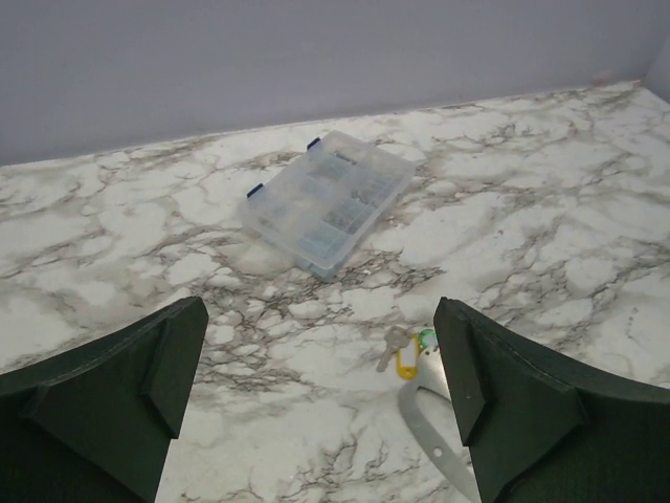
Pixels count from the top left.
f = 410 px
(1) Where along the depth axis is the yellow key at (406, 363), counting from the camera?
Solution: 40 cm
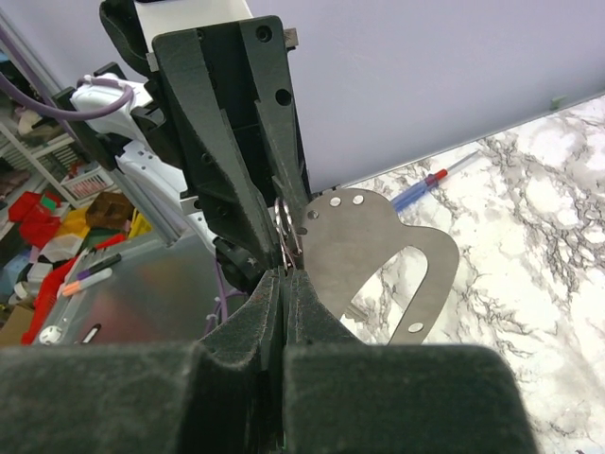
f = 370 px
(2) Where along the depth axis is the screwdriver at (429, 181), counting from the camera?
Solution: 63 cm
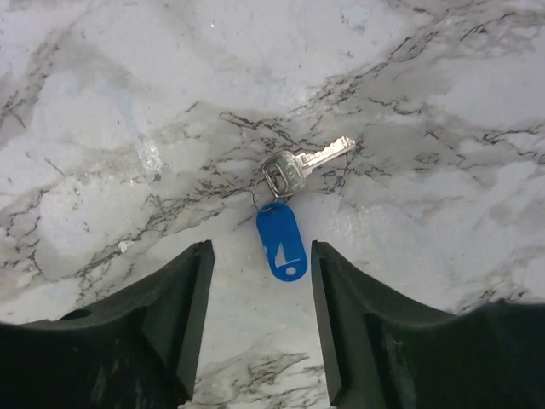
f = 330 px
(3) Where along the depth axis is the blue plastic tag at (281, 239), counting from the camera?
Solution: 19 cm
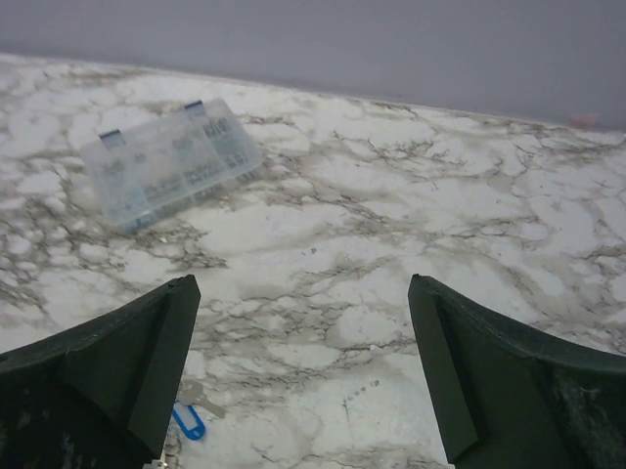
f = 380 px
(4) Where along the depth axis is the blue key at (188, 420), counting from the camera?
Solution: 37 cm
